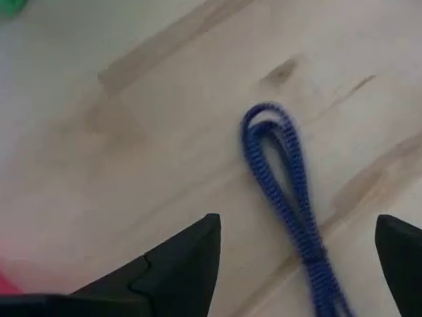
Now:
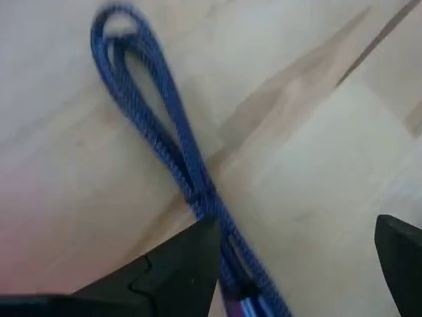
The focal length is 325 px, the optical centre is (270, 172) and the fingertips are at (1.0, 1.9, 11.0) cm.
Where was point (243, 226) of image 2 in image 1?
[345, 287]
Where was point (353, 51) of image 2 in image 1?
out of view
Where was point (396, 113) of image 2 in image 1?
out of view
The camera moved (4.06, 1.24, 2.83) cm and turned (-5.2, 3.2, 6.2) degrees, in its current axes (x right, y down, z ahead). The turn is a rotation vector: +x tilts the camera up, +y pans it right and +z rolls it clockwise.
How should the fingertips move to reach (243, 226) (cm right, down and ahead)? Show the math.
Same point in image 1: (345, 287)
Lens distortion: small
With the camera's turn undone = (345, 287) rotated by (5.2, -3.2, -6.2) degrees = (334, 246)
Parallax in x = 334 - 243 = 91 px
Pixels from centre = 334 - 270 = 64 px
Depth = (focal length × move right - pixels from centre × move ahead) / parallax = (325 × 4.06 - 64 × 2.83) / 91 = (1319.5 - 181.12) / 91 = 1138.38 / 91 = 12.5 cm
Right of the camera = (x - centre x) × depth / focal length = (243 - 270) × 12.5 / 325 = -1.0 cm
Down from the camera = (y - centre y) × depth / focal length = (226 - 172) × 12.5 / 325 = 2.1 cm
From the fingertips = (right, down, depth) - fingertips = (-1.0, 2.1, 12.5) - (1.0, 1.9, 11.0) = (-2.0, 0.2, 1.5) cm
Between the fingers? maybe
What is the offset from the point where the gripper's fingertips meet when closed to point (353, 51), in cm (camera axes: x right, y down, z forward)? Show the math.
Same point in image 1: out of view, so can't triangulate
Depth by eye ≈ 14.0 cm
Right of the camera = (x - centre x) × depth / focal length = (353 - 270) × 14.0 / 325 = 3.6 cm
Down from the camera = (y - centre y) × depth / focal length = (51 - 172) × 14.0 / 325 = -5.2 cm
From the fingertips = (right, down, depth) - fingertips = (3.6, -5.2, 14.0) - (1.0, 1.9, 11.0) = (2.6, -7.1, 3.0) cm
Between the fingers? no
